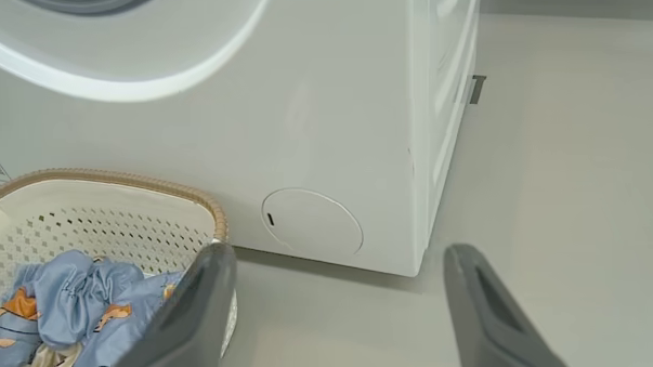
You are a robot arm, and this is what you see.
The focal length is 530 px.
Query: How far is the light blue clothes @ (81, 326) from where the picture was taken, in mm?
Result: ~502 millimeters
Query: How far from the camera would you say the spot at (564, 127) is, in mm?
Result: ~761 millimeters
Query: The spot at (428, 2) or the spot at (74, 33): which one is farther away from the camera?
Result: The spot at (74, 33)
